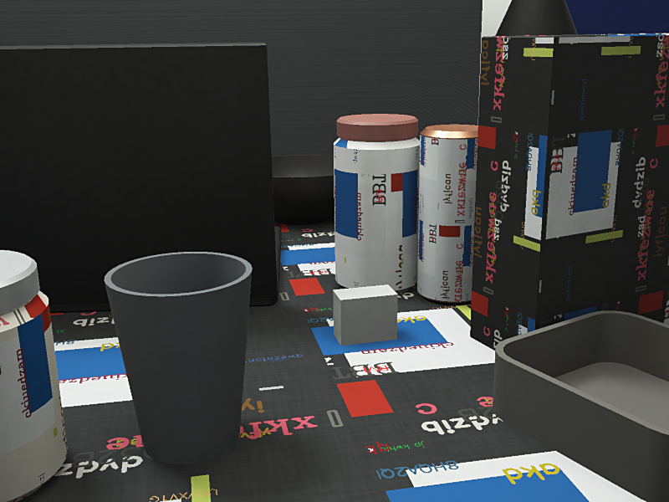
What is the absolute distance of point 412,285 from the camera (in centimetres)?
60.6

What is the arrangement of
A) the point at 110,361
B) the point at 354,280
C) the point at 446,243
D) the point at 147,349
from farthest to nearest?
the point at 354,280 > the point at 446,243 > the point at 110,361 > the point at 147,349

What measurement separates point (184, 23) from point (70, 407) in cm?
71.5

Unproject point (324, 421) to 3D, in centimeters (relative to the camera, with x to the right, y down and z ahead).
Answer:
(-0.6, 9.3, 40.8)

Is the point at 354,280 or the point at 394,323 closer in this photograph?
the point at 394,323

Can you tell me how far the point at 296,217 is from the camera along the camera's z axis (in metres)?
0.804

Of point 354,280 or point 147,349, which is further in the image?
point 354,280

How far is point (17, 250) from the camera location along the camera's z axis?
54.9 centimetres

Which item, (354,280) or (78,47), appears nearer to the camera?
(78,47)

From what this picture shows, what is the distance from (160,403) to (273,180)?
44.5 centimetres

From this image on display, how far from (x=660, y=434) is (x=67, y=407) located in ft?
1.023

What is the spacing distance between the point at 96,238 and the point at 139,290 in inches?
7.07

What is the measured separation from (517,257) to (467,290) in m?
0.114

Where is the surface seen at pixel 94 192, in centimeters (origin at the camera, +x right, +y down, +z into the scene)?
(-17.2, -4.2, 53.4)

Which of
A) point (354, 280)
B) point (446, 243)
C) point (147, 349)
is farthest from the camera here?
point (354, 280)

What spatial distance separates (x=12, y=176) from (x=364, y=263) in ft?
0.872

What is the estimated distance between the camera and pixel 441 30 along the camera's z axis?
1.091 metres

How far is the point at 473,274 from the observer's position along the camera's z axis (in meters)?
0.502

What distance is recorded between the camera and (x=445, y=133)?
1.775 ft

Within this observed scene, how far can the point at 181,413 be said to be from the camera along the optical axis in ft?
1.171

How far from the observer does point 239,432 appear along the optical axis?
1.281 feet

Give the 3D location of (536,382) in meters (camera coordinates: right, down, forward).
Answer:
(0.103, 0.067, 0.379)

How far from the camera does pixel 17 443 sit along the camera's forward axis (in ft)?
1.081
